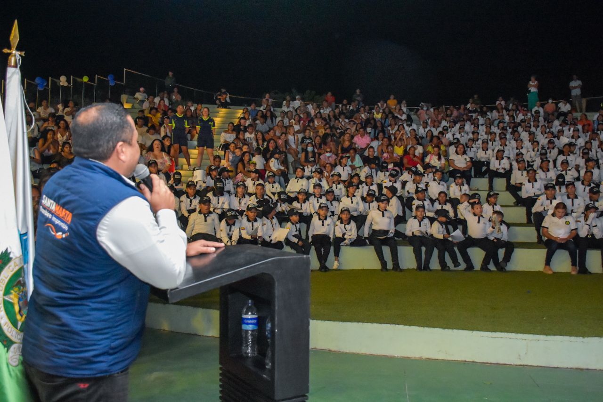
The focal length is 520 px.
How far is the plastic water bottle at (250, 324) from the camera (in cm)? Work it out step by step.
Opposite edges: (249, 299), (249, 357)
True span ≈ 22.7 cm
Span in pixels = 357 - 299 = 58 px
Distance = focal length · true span / span in pixels = 520 · 22.7 / 58 = 203.5 cm
